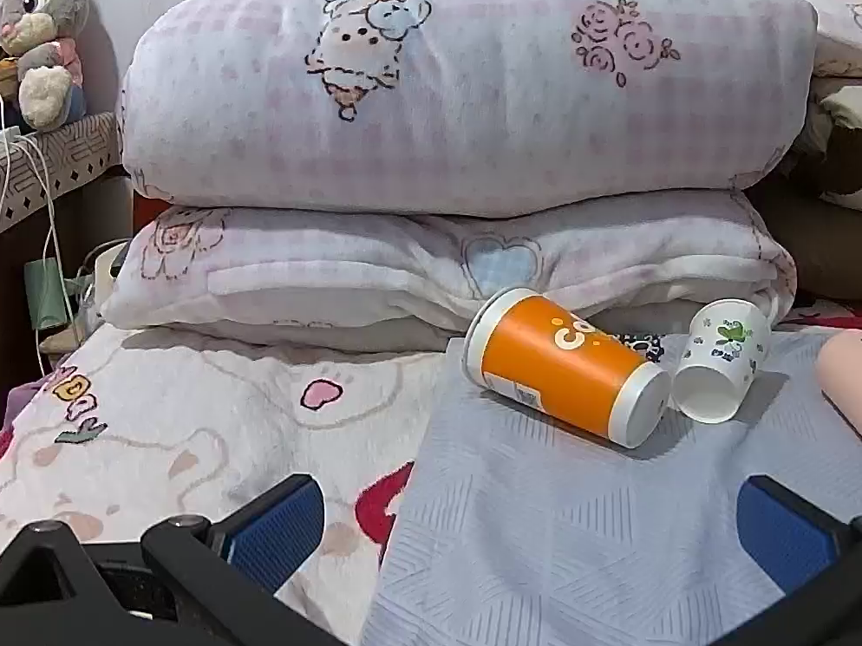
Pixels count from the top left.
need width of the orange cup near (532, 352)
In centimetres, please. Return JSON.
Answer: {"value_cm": 7.1}
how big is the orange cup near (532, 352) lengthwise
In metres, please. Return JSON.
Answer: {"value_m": 0.152}
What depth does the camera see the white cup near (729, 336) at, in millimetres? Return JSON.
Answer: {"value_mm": 466}
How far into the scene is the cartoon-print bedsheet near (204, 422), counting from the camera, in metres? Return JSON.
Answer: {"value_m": 0.447}
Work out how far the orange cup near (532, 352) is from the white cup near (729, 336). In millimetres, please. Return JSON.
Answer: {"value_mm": 148}
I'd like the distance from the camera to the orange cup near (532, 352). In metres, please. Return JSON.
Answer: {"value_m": 0.458}
